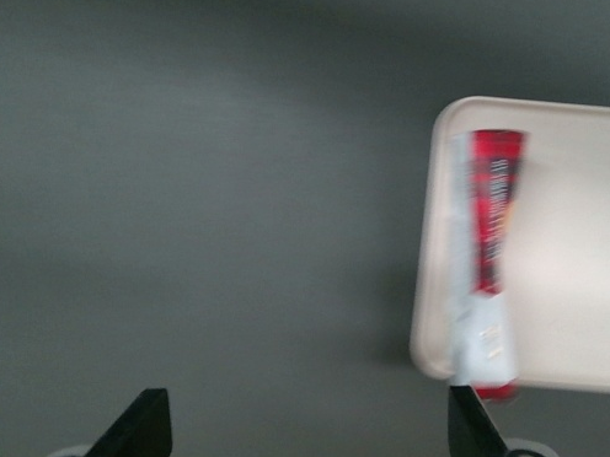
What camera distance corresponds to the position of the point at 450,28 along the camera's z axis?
0.427m

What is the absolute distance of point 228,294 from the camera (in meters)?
0.466

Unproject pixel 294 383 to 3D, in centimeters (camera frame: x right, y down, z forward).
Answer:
(-1.0, 15.3, 46.8)

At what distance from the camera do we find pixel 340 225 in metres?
0.451

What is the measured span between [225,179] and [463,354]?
262 millimetres

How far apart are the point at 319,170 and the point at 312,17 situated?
0.451ft

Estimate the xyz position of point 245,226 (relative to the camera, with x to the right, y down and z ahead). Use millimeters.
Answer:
(-56, -2, 458)

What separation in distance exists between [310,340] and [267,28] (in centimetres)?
29.5

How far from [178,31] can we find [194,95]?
2.31 inches

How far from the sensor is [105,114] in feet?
1.507

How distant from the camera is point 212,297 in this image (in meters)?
0.467

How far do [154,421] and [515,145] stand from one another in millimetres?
309

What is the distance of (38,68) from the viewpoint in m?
0.460

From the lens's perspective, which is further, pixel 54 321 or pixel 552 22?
pixel 54 321

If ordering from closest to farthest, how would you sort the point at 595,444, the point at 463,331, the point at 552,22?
1. the point at 463,331
2. the point at 552,22
3. the point at 595,444

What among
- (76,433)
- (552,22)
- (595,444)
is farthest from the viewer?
(76,433)

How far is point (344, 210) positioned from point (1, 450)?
421 millimetres

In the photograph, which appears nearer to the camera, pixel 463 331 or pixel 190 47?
pixel 463 331

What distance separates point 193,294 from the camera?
0.469m

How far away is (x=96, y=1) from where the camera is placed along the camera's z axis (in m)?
0.450

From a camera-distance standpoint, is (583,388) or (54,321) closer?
(583,388)

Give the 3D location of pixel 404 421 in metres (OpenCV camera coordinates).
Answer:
(0.098, 0.192, 0.463)

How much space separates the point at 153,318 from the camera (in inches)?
18.66
